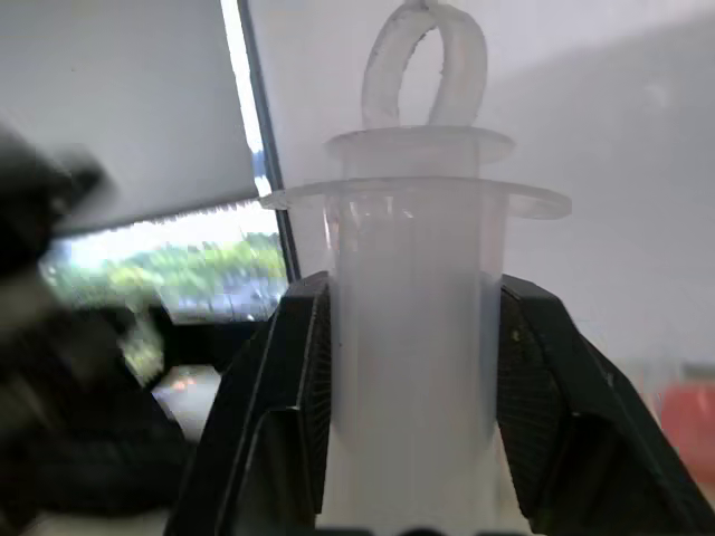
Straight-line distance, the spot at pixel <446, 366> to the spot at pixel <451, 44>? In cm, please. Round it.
6

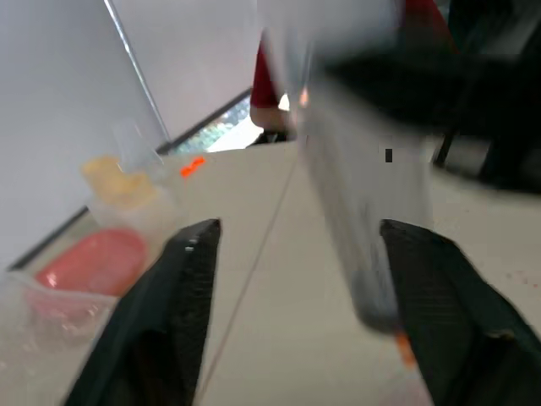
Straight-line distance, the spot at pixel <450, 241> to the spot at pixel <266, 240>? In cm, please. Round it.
36

